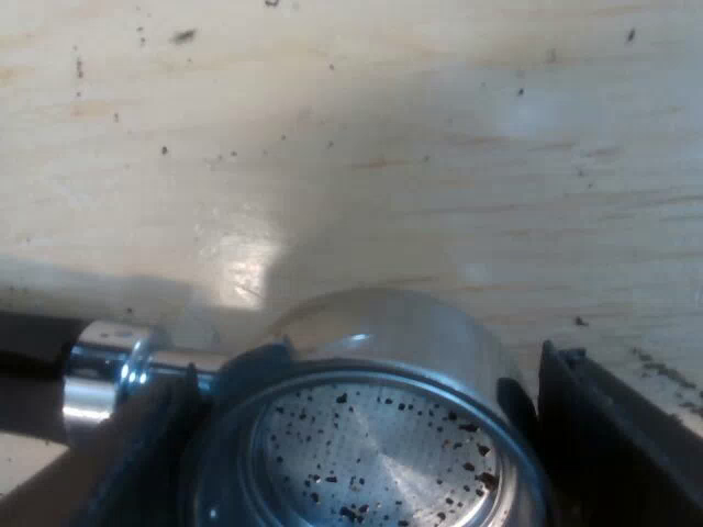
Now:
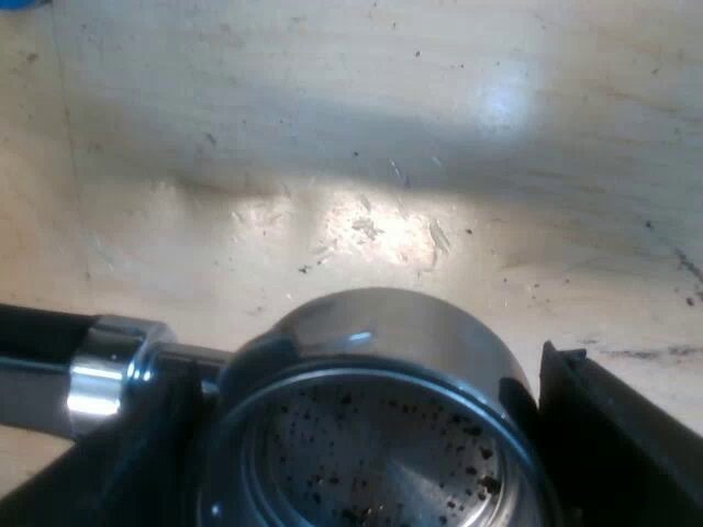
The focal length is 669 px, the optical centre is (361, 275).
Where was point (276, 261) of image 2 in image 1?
hidden
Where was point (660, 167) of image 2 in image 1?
[570, 235]
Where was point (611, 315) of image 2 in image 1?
hidden
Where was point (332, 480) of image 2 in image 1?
moved
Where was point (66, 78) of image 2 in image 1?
out of view
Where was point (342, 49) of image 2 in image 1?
[54, 170]
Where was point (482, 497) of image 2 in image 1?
moved
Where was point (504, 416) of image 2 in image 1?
on the gripper
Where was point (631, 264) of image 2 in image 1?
hidden
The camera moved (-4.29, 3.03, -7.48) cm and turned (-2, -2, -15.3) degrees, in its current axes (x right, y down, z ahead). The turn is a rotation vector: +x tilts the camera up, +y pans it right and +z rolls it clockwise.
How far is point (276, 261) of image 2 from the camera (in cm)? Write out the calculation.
Same point in image 1: hidden, so can't triangulate
Estimated depth ≈ 24.3 cm
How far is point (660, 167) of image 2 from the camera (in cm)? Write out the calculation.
Same point in image 1: (570, 235)
Lens distortion: small
With the camera's turn undone = (570, 235) rotated by (2, 2, 15.3) degrees = (602, 272)
Parallax in y = 272 - 167 = 105 px
Pixels from centre = 272 - 275 = -3 px
Depth = (focal length · move down - pixels from centre · move ahead) / parallax = (669 · 3.03 - (-3) · (-7.48)) / 105 = (2027.07 - 22.44) / 105 = 2004.63 / 105 = 19.1 cm
